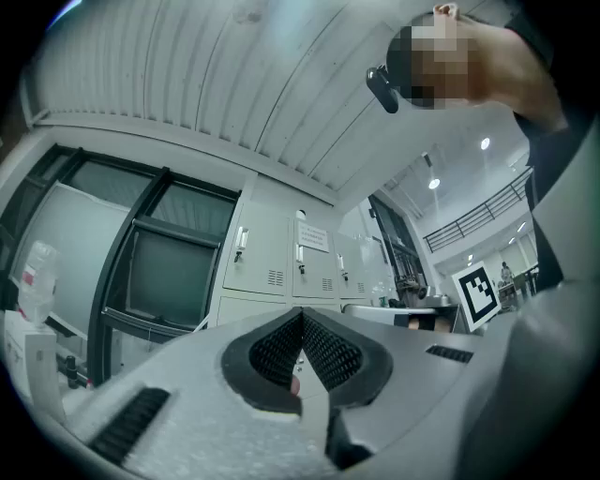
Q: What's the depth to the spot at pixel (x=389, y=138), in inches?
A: 48.4in.
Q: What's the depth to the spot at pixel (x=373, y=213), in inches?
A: 98.5in.
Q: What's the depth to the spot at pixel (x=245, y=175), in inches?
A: 53.9in.
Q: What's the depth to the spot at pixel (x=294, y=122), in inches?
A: 46.5in.
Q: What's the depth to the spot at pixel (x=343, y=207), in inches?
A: 74.8in.
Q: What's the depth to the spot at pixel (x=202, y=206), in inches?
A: 55.2in.
